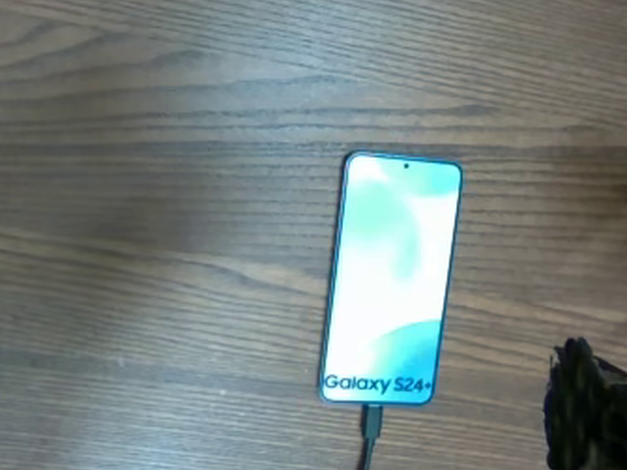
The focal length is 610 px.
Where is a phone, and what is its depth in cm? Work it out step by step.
Position in the image: (403, 191)
Edges: (376, 402), (405, 155)
Span in pixels = √((405 − 376)² + (402 − 155)²) = 249 px
Physical span ≈ 15.8 cm
Depth = focal length × physical span / span in pixels = 610 × 15.8 / 249 = 38.7 cm
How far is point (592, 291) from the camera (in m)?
0.409
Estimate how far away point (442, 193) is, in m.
0.377
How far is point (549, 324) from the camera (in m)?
0.407
